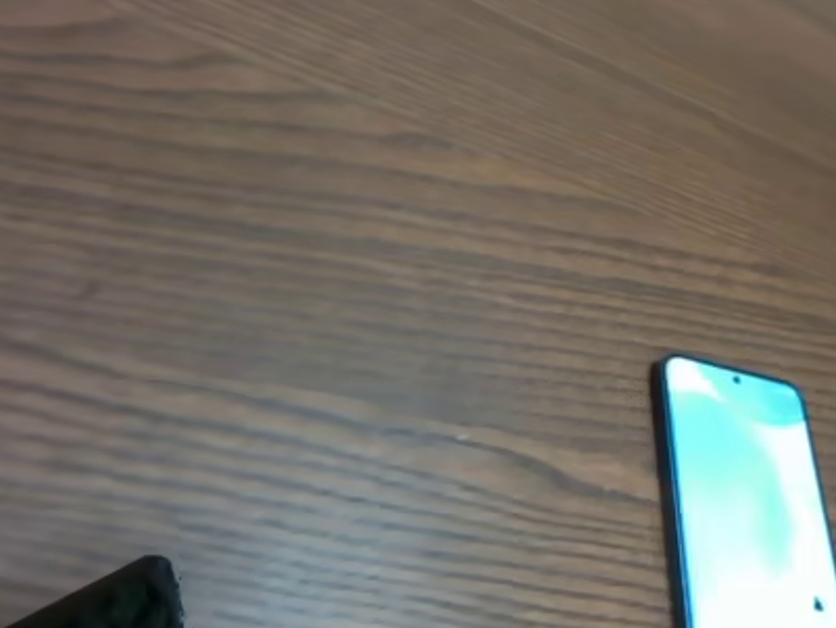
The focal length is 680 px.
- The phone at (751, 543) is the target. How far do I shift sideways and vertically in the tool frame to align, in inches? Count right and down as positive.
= [+3.4, +3.8]
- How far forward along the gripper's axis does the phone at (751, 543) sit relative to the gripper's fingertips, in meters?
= 0.121
